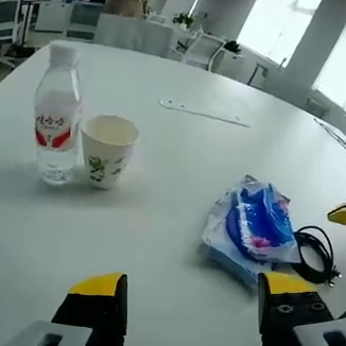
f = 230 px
(1) What's the range from the camera to the bottle at pixel column 57, row 121? Tell me briefly.
Solution: It's about 211 mm away.
(2) From the camera, how far is point column 288, row 122? Tell me briefly.
Solution: I'd say 927 mm.
(3) Which has the larger depth value, point column 143, row 97 or point column 132, row 173? Tell me briefly.
Solution: It's point column 143, row 97.
(4) Is point column 149, row 286 further away from the camera than point column 170, row 255? True or false?
Solution: False
